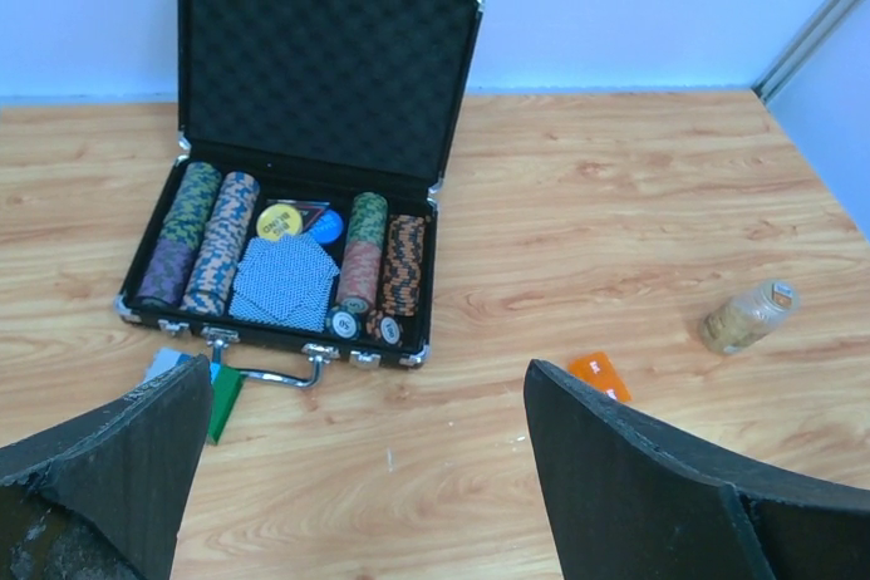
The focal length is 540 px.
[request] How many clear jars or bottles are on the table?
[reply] There is one clear container on the table.
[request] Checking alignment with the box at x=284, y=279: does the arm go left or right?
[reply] Left.
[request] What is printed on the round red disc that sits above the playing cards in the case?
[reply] The round disc just above the cards is yellow, not red, and it reads "BIG BLIND".
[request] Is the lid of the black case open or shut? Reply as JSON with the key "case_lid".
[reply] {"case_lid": "open"}
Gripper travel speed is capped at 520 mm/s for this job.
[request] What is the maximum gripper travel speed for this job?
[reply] 520 mm/s
